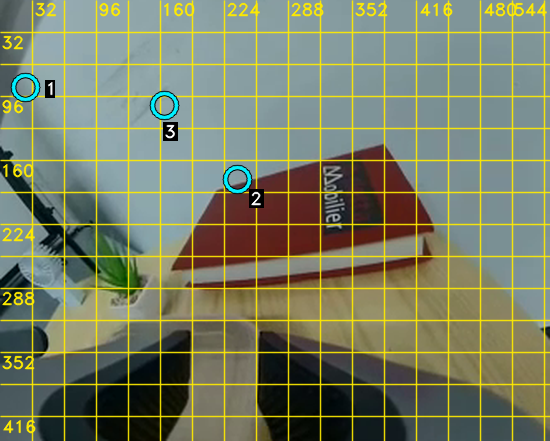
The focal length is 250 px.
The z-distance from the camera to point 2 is 50.0 centimetres.
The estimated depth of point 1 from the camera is 46.3 centimetres.
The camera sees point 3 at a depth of 43.0 centimetres.
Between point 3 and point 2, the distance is 21.2 centimetres.
